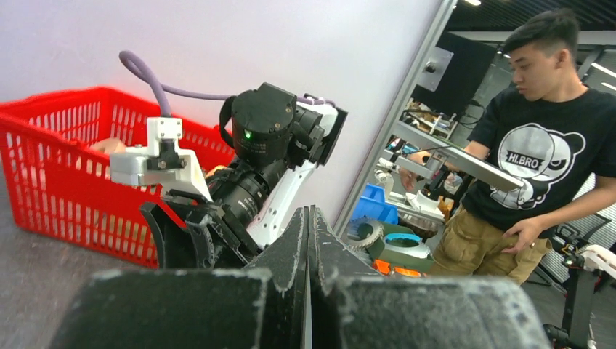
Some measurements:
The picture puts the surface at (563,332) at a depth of 74 cm.
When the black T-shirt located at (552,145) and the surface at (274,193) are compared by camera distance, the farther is the black T-shirt located at (552,145).
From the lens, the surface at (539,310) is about 282 cm away.
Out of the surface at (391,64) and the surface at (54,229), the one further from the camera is the surface at (391,64).
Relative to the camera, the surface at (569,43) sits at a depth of 89 cm.
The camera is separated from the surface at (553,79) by 95 cm.
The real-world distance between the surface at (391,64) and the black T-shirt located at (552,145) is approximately 65 cm.
